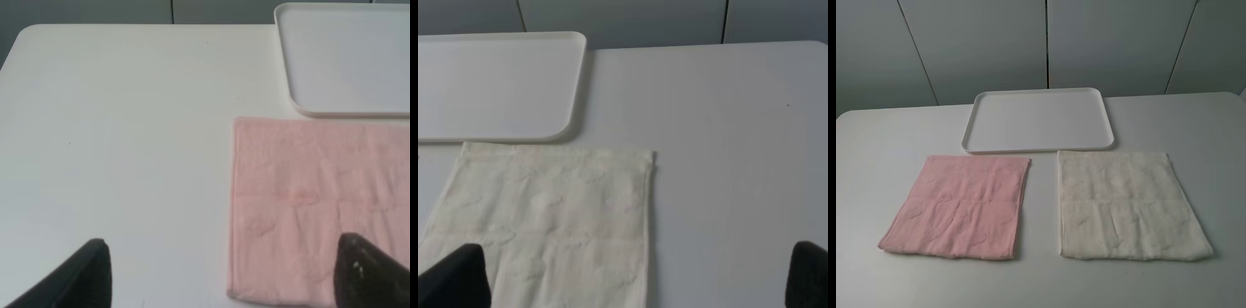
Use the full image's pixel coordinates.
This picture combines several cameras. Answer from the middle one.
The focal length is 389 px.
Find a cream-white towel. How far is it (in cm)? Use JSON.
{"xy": [553, 224], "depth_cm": 42.5}
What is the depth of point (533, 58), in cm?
62.9
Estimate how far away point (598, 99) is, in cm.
55.3
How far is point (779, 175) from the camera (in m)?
0.456
